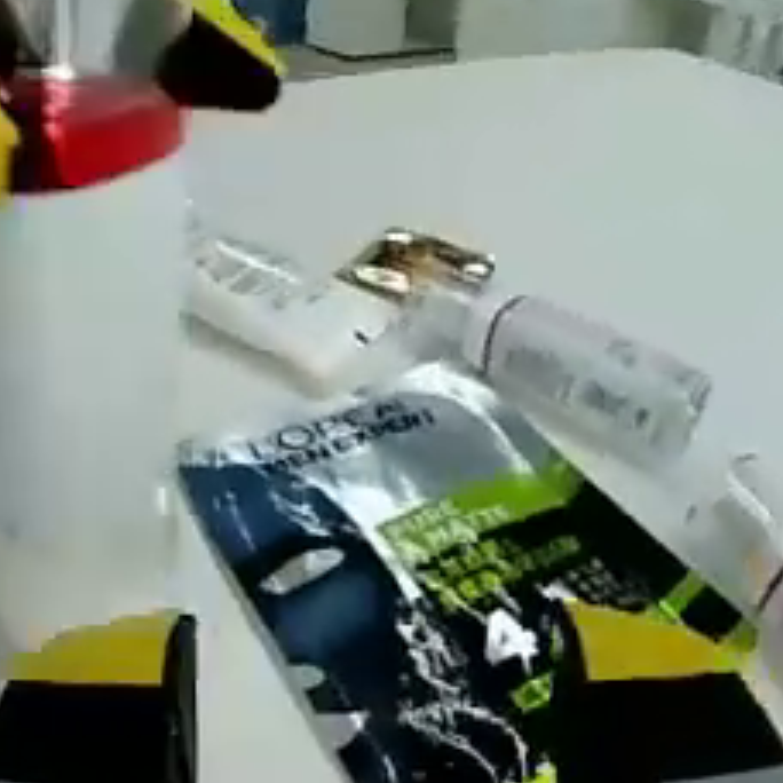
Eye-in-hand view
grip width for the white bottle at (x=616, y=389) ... 0.034 m
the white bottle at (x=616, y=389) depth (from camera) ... 0.240 m
